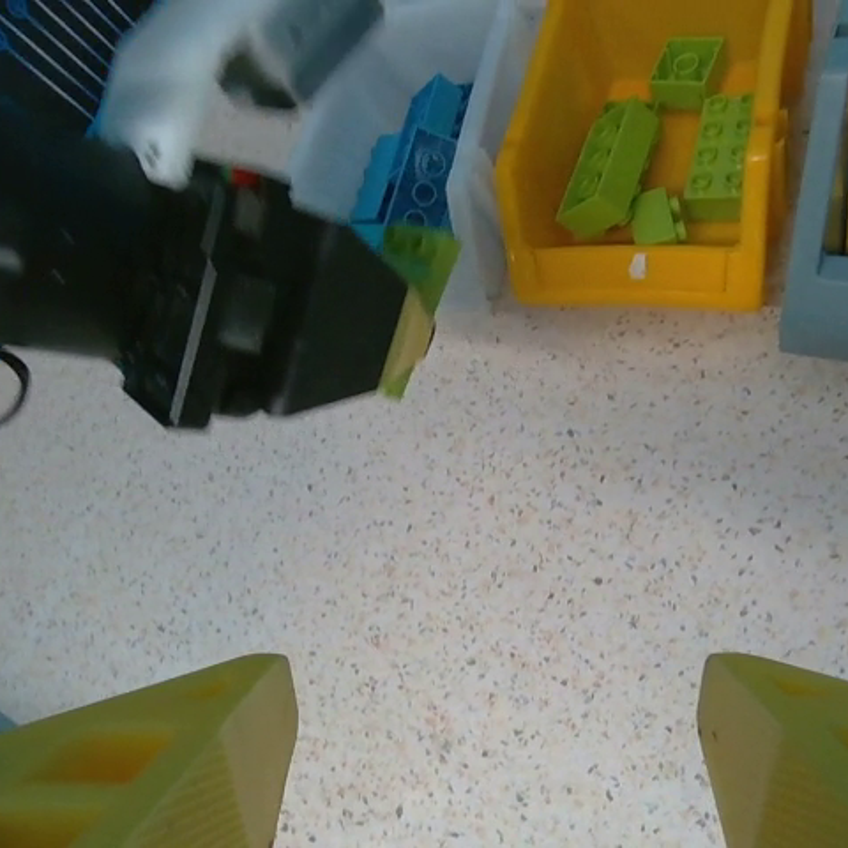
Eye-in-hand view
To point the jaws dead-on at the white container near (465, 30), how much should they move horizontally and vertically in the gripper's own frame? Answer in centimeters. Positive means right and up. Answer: [-1.5, 10.4]
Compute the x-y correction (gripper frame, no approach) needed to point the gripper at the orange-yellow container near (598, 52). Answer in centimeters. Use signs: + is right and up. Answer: [6.0, 9.3]
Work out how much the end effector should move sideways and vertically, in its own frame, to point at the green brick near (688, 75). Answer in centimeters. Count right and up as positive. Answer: [10.5, 8.1]
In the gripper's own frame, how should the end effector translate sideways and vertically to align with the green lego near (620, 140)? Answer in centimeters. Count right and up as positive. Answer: [6.6, 5.0]
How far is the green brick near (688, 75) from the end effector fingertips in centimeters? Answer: 37.0
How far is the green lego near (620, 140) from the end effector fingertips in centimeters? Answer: 32.1
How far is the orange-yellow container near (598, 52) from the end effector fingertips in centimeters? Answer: 38.9
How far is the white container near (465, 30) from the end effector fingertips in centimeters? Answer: 40.6
